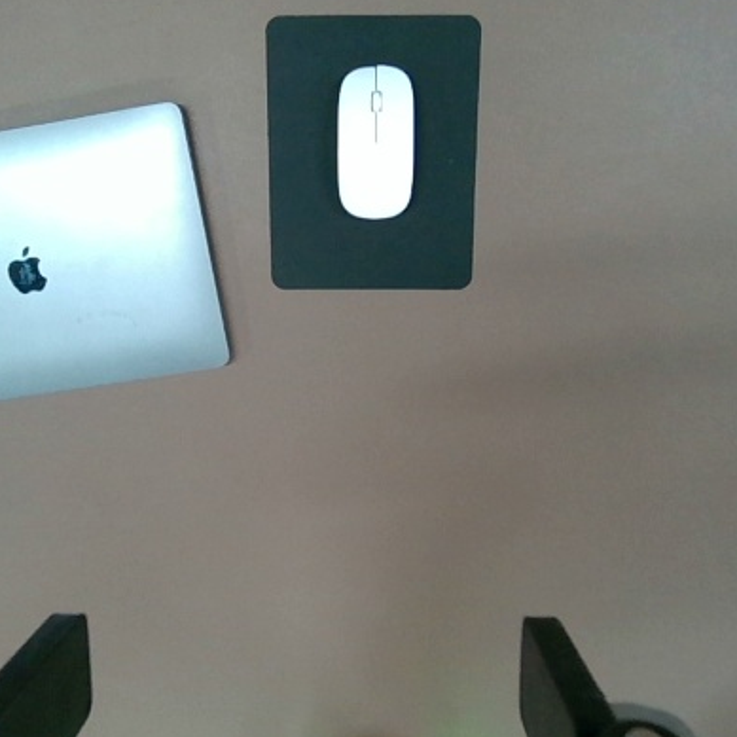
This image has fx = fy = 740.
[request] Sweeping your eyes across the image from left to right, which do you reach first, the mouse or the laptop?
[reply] the laptop
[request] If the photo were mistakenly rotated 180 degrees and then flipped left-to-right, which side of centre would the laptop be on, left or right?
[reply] left
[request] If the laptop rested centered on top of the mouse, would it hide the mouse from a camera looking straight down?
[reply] yes
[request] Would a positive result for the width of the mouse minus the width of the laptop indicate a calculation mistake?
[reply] yes
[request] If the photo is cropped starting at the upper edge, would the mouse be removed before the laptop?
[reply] yes
